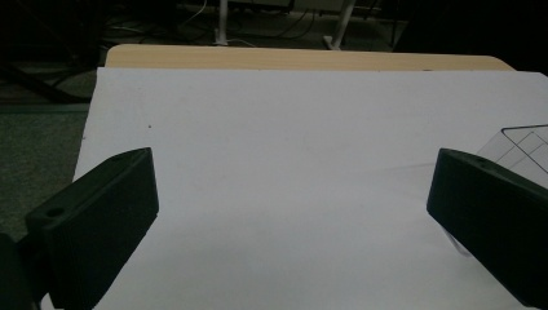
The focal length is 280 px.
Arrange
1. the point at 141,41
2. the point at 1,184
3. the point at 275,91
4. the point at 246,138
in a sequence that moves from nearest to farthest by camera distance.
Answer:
the point at 246,138, the point at 275,91, the point at 1,184, the point at 141,41

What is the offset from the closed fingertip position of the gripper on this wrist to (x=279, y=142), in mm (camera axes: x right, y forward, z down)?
(-4, 195, -16)

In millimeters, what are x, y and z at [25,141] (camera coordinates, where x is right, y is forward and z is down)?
(-859, 960, -48)

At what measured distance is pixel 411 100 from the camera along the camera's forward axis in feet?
1.34

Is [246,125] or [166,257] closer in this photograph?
[166,257]

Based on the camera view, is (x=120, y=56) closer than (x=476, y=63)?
Yes

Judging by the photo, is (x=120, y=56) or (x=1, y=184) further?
(x=1, y=184)

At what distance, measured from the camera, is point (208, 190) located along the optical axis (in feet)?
0.82

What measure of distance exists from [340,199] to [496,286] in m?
0.15

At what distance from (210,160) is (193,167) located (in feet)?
0.06

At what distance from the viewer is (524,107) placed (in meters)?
0.46

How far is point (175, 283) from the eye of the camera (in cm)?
19.7

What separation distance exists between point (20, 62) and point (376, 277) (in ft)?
5.22

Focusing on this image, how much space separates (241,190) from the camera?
10.15 inches

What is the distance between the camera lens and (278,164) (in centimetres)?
28.6

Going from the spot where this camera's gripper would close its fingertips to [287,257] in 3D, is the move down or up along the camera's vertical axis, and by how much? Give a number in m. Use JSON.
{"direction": "down", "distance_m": 0.080}

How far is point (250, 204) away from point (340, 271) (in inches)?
3.66

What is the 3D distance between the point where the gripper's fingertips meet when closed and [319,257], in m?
0.14

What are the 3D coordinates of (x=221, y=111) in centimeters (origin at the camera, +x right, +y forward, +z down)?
(-6.0, 32.3, -5.0)

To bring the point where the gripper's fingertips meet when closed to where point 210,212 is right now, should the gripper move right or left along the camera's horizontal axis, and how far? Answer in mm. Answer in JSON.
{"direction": "left", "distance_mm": 64}

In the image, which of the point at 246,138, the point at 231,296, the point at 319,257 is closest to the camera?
the point at 231,296

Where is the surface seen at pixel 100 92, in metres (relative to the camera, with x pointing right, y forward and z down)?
(-0.191, 0.306, -0.069)

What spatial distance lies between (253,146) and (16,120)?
116.2 centimetres

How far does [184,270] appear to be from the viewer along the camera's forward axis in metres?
0.20

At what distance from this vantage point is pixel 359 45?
1.87 m

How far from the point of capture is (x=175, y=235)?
0.22 metres

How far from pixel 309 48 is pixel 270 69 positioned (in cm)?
140.2
